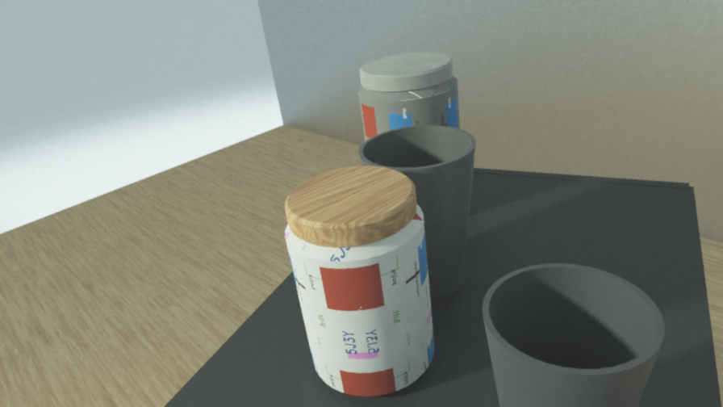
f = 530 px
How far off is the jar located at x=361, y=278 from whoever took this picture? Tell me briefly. About 10.9 inches.
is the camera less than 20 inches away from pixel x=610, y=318 Yes
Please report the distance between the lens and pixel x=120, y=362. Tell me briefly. About 103.4 inches from the camera.
